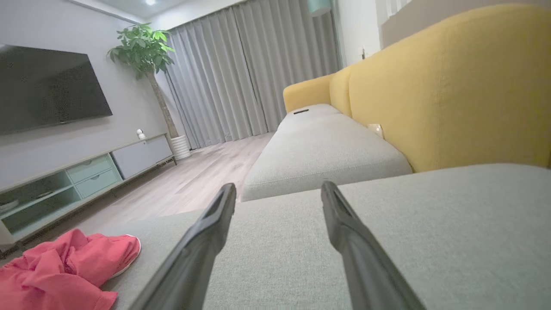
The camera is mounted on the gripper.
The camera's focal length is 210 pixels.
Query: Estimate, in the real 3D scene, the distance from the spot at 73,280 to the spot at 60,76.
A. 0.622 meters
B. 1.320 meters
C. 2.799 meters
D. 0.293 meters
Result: C
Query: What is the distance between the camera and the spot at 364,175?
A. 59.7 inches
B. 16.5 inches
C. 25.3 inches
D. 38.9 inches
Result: C
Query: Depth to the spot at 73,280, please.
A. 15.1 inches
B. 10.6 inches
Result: B
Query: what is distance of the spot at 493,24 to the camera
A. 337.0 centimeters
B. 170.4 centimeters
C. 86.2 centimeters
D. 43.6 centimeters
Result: D
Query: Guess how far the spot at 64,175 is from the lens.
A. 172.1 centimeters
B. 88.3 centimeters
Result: A
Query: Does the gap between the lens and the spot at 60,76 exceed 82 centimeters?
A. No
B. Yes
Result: B
